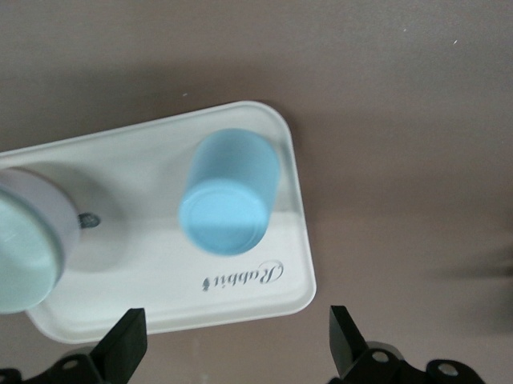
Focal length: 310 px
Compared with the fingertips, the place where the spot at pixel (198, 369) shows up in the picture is lower.
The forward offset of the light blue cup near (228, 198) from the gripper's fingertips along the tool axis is 1.2 cm.
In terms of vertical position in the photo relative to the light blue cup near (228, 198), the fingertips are further down.
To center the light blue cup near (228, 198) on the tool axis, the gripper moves 0.6 cm left and 6.0 cm up.
